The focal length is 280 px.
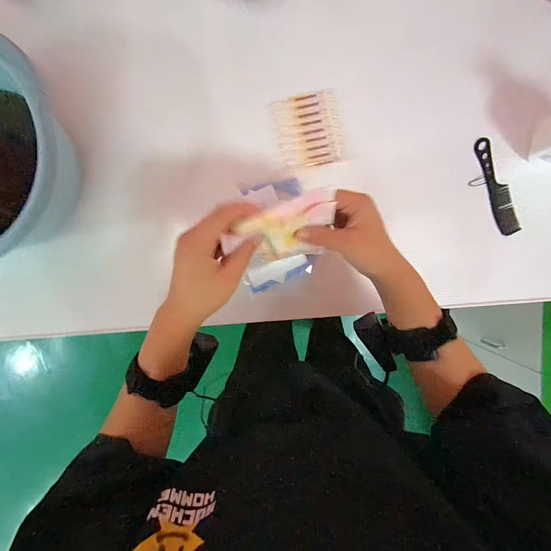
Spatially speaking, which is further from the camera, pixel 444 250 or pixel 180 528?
pixel 444 250

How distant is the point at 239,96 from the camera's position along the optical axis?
1.467 ft

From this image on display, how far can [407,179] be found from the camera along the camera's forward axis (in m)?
0.524

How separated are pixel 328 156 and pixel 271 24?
0.230 metres

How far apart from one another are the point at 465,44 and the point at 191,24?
0.410 metres

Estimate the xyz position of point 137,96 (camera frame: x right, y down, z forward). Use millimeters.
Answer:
(-196, -255, 405)

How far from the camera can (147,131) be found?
1.342 feet

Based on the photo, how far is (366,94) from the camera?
481 millimetres

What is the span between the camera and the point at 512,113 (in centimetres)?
42.1

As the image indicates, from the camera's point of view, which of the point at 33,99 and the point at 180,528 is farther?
the point at 33,99

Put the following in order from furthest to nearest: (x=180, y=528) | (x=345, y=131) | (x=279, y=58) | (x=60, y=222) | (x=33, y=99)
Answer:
(x=345, y=131) > (x=279, y=58) > (x=60, y=222) > (x=33, y=99) > (x=180, y=528)

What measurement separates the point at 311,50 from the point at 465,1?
0.229m

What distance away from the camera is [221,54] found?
1.418 feet

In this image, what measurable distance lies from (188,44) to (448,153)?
443mm

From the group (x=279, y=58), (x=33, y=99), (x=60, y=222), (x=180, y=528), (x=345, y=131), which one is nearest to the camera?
(x=180, y=528)

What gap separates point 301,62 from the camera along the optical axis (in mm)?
464

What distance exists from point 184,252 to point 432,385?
294 mm

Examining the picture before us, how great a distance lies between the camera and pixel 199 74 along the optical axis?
1.405ft

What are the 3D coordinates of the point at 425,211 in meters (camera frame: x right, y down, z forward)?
(0.281, -0.121, 0.535)

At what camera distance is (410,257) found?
0.570 m

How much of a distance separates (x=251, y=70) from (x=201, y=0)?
0.346 ft

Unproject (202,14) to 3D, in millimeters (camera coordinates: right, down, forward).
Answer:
(-106, -379, 413)

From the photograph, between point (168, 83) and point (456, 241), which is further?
point (456, 241)
